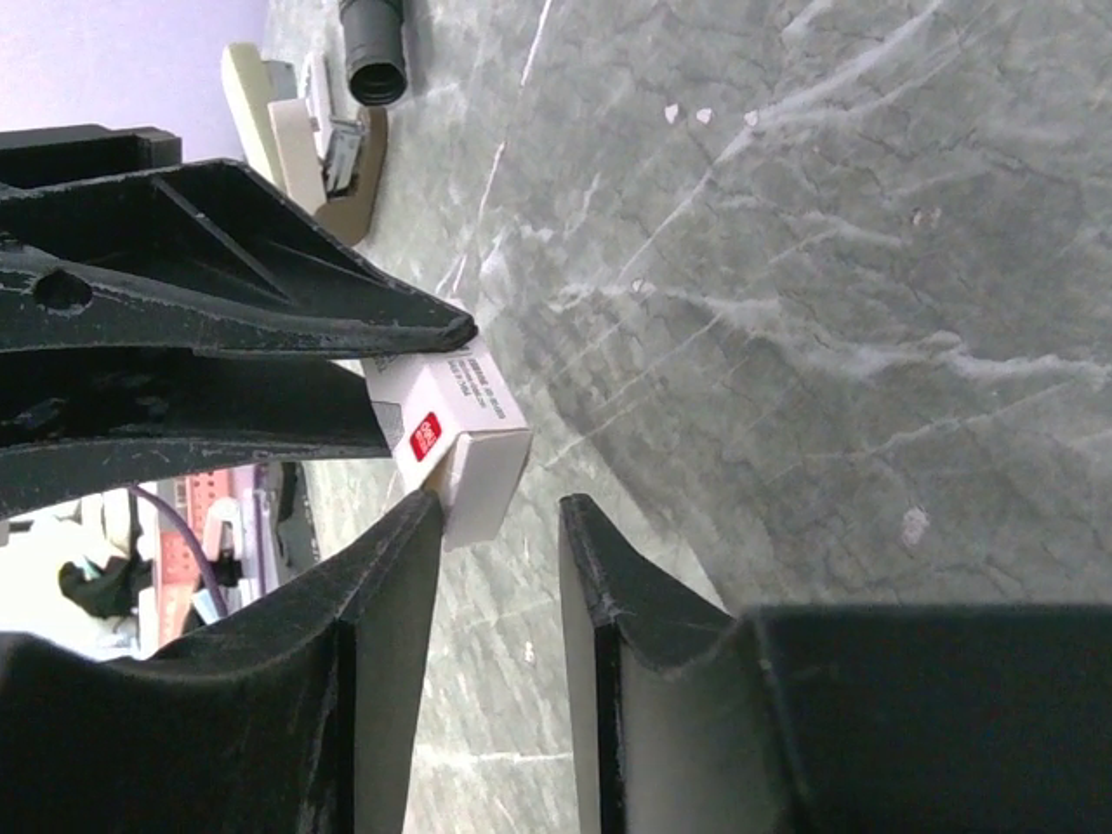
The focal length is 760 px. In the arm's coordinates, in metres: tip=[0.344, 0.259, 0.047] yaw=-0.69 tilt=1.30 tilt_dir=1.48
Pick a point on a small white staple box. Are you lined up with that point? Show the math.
Small white staple box: pixel (450, 416)
Where the gripper would land if lowered vertically: (642, 502)
Gap right in the picture ≈ -0.002 m
Gap up in the picture ≈ 0.018 m
Picture right, in the arm's axes = (cos(yaw), sin(yaw)) = (cos(-0.69), sin(-0.69)) = (0.771, -0.637)
Picture up, in the arm's axes = (-sin(yaw), cos(yaw)) = (0.637, 0.771)
Move = gap right × picture right + gap up × picture up = -0.002 × (0.771, -0.637) + 0.018 × (0.637, 0.771) = (0.010, 0.015) m
New position = tip + move = (0.344, 0.259) + (0.010, 0.015) = (0.354, 0.274) m
Length of the move = √(0.010² + 0.015²) = 0.018 m
Lined up (within 0.02 m)? 0.018 < 0.02, so yes
